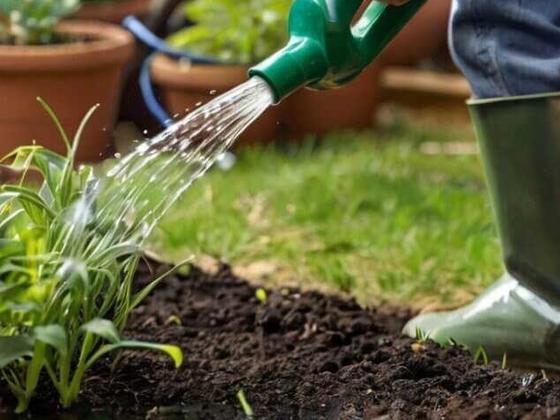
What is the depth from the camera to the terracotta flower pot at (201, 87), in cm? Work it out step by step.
Edges: (151, 64), (279, 120)
Actual size across the line of sight ≈ 38.5 cm
Apparent size = √((279 - 151)² + (120 - 64)²) = 140 px
Focal length ≈ 1210 px
Depth = focal length · actual size / apparent size = 1210 · 38.5 / 140 = 332.8 cm
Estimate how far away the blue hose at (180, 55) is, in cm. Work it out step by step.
Edges: (128, 15), (165, 127)
Actual size across the line of sight ≈ 33.1 cm
Apparent size = √((165 - 128)² + (127 - 15)²) = 118 px
Depth = focal length · actual size / apparent size = 1210 · 33.1 / 118 = 339.4 cm
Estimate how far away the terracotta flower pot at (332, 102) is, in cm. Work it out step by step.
Edges: (282, 122), (380, 86)
Actual size across the line of sight ≈ 29.9 cm
Apparent size = √((380 - 282)² + (122 - 86)²) = 104 px
Depth = focal length · actual size / apparent size = 1210 · 29.9 / 104 = 347.9 cm
